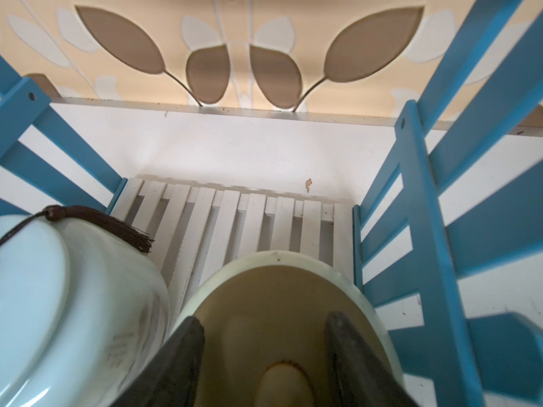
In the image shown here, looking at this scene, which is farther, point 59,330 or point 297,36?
point 297,36

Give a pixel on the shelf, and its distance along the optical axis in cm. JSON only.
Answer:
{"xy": [422, 218], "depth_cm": 12.7}

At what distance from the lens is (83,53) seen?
29.2cm

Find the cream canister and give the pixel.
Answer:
(282, 282)

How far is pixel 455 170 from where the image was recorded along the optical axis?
11.2 centimetres

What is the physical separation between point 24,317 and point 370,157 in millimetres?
341

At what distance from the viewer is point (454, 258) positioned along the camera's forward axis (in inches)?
4.23

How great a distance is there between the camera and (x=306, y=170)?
0.302 meters

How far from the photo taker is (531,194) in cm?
7.7

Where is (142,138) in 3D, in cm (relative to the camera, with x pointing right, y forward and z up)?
(-19.7, 33.7, 9.3)

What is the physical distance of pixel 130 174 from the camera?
1.005ft

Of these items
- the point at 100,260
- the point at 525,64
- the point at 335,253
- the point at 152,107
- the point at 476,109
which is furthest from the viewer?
the point at 152,107

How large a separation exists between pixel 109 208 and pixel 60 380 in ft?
0.612

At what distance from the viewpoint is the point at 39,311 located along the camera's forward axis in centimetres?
10.1

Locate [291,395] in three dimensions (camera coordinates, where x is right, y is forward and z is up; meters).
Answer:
(0.006, 0.075, -0.057)

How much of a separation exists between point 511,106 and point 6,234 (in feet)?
0.746

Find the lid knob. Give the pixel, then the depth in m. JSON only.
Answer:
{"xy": [285, 382], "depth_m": 0.077}

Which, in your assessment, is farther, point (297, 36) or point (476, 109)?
point (297, 36)

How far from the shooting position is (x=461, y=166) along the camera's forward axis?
0.109m

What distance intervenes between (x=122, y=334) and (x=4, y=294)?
0.055 metres
